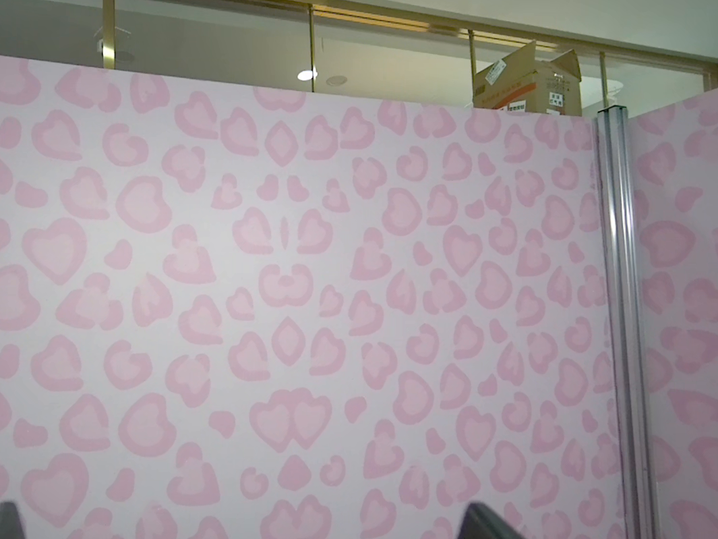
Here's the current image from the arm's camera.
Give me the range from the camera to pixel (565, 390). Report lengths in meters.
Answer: About 0.866 meters
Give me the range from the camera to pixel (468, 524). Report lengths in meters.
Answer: About 0.099 meters
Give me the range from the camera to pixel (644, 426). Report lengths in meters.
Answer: About 0.904 meters
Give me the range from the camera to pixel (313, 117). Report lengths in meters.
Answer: About 0.671 meters
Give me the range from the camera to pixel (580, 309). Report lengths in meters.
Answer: About 0.896 meters
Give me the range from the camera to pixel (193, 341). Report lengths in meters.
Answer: About 0.556 meters
